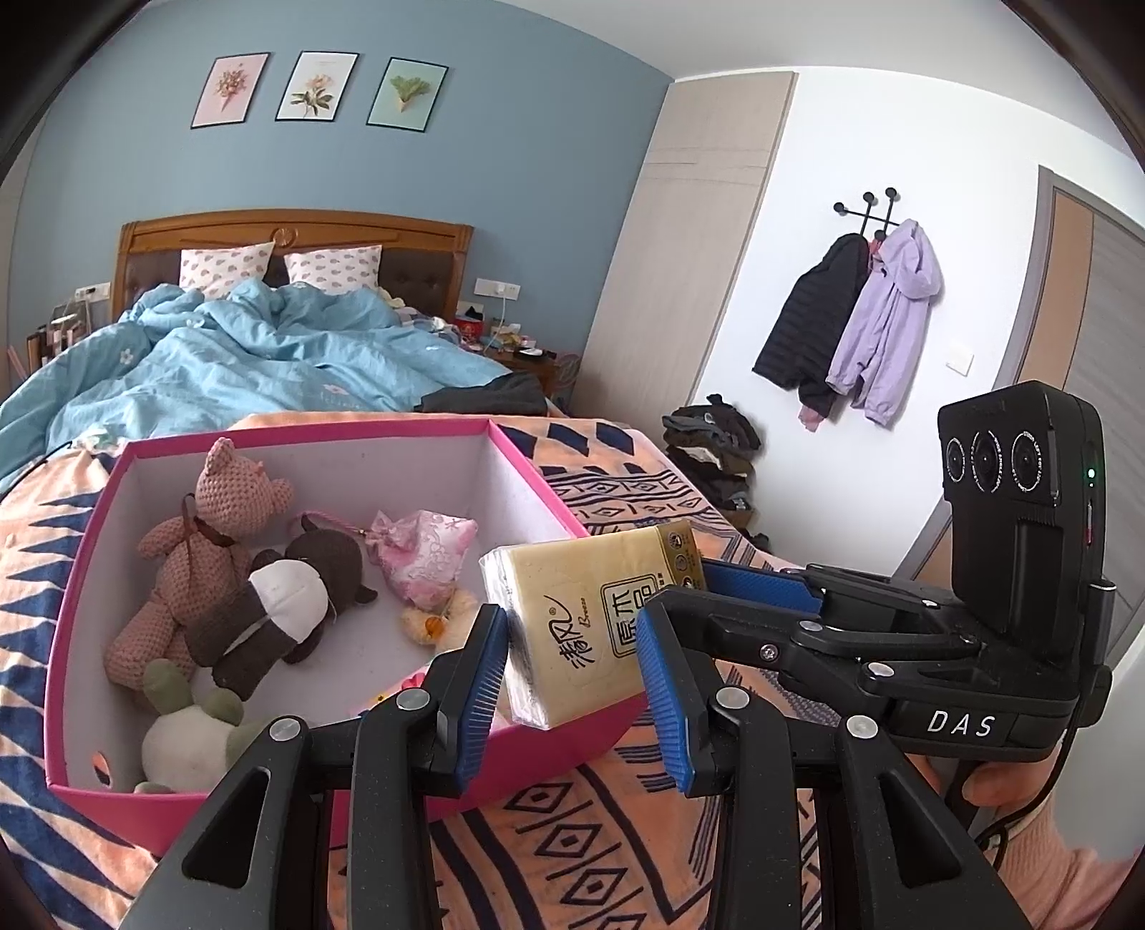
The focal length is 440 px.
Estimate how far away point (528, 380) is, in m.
0.888
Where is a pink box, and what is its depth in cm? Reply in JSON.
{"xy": [315, 433], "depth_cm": 26.8}
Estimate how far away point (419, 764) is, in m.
0.065
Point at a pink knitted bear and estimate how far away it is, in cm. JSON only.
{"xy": [214, 529], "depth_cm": 20.4}
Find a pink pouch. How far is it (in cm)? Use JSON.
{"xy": [426, 551], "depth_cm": 27.8}
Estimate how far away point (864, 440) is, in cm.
128.5
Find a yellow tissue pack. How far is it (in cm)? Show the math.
Pixel: (582, 629)
Edge pixels: (587, 536), (615, 704)
Size in the image = √((615 - 587)² + (704 - 536)²) = 170 px
Actual size ≈ 5.1 cm
Distance = focal length · actual size / size in the image = 440 · 5.1 / 170 = 13.2 cm
